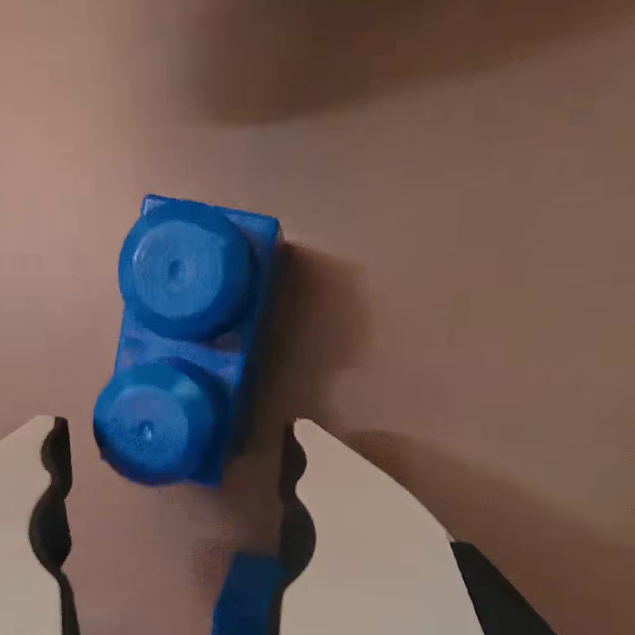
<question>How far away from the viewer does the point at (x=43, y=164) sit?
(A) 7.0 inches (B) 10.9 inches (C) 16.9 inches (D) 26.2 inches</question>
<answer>A</answer>
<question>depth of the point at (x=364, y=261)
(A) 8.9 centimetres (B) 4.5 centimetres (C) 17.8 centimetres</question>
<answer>C</answer>
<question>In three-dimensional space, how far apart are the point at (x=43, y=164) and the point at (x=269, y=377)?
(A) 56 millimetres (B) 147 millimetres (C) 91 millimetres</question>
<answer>C</answer>
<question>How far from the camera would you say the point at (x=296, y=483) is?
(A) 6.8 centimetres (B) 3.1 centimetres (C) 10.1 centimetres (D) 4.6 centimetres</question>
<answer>C</answer>
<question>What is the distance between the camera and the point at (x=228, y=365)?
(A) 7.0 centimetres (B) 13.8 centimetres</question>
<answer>B</answer>
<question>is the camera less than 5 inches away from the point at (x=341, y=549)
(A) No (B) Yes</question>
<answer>B</answer>
